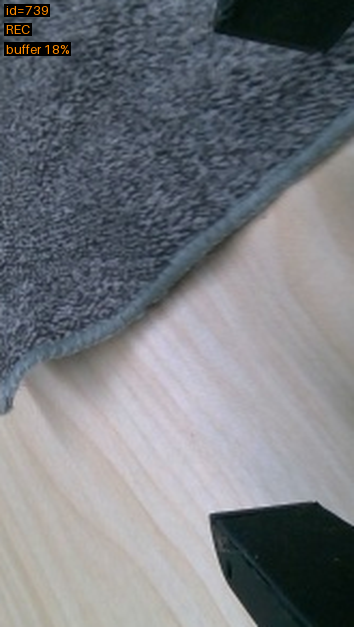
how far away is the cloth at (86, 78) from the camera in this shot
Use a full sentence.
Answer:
The distance between the camera and the cloth at (86, 78) comes out to 164 mm.
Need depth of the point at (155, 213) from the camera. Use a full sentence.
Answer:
By my estimate, the point at (155, 213) is 150 mm from the camera.
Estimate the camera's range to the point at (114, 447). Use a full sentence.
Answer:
The point at (114, 447) has a depth from the camera of 155 mm.
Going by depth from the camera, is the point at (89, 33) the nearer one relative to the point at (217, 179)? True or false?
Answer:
false
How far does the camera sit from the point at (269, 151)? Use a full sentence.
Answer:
The z-distance from the camera to the point at (269, 151) is 133 mm.
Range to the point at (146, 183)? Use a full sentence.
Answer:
In camera coordinates, the point at (146, 183) has a depth of 152 mm.
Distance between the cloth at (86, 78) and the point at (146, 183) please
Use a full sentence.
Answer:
Taking depth into account, the cloth at (86, 78) and the point at (146, 183) are 46 mm apart.
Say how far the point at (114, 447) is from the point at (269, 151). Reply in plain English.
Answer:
Straight-line distance, the point at (114, 447) to the point at (269, 151): 105 mm.
